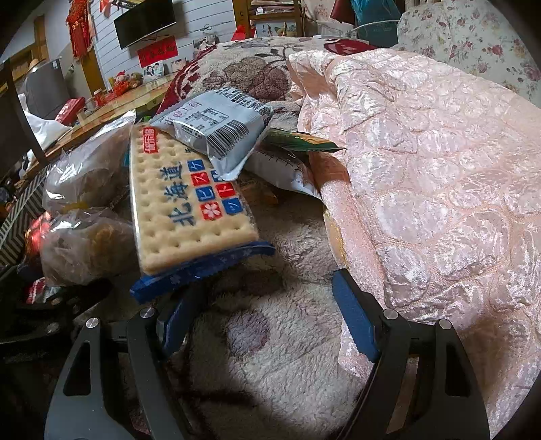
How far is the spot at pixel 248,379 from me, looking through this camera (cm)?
Roughly 7.6 cm.
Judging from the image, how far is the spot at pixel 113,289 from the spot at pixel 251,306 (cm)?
Looks like 9.5 cm.
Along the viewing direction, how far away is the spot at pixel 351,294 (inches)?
The spot at pixel 351,294 sits about 3.3 in away.
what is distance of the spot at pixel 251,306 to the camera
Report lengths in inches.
I'd estimate 4.0 in.
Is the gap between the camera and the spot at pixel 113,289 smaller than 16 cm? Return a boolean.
True
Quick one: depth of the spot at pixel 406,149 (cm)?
About 9.7 cm from the camera.
